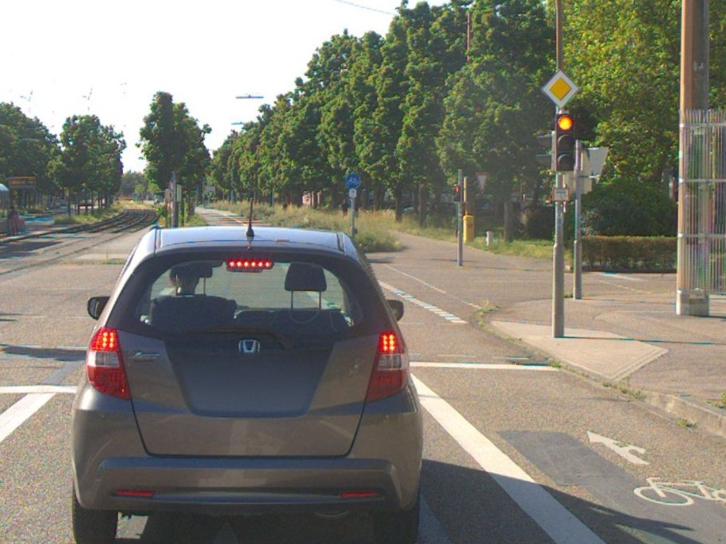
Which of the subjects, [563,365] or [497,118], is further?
[497,118]

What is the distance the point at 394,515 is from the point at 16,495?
2.50 metres

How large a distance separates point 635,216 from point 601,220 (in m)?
1.29

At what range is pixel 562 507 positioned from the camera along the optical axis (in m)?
7.42

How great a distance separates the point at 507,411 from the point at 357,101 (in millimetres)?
68227

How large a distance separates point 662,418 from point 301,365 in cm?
618

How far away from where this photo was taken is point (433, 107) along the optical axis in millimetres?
65967

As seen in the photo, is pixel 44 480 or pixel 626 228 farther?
pixel 626 228

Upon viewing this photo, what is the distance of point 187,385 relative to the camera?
568 cm

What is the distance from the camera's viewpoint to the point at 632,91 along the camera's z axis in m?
55.4

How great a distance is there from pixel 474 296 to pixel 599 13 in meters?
41.2

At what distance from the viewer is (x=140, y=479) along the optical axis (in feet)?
18.6

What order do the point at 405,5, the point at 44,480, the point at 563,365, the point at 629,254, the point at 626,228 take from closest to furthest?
the point at 44,480 < the point at 563,365 < the point at 629,254 < the point at 626,228 < the point at 405,5

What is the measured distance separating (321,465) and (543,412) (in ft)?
19.4

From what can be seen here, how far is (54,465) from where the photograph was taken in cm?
832

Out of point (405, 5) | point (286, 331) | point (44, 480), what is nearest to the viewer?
point (286, 331)

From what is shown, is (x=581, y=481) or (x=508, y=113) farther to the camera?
(x=508, y=113)

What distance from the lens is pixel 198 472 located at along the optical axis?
564 centimetres

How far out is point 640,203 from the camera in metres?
52.7

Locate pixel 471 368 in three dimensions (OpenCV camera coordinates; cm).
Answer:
(124, 106, 1493)

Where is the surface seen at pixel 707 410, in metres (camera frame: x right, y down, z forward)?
(2.93, 1.12, 11.17)

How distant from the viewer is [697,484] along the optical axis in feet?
26.9

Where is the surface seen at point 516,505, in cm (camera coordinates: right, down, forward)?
(86, 126, 737)
